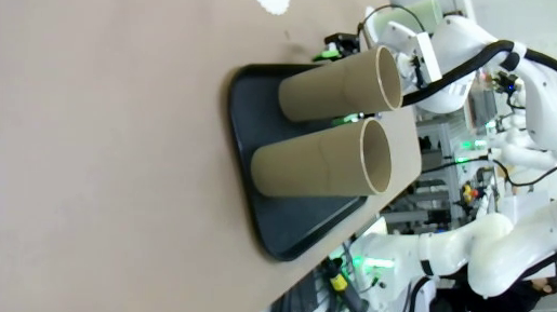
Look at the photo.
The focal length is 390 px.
1. How long is the tan cup seen at [360, 83] please?
about 170 millimetres
2. How wide is the tan cup seen at [360, 83] from the gripper's point of view?
about 72 millimetres
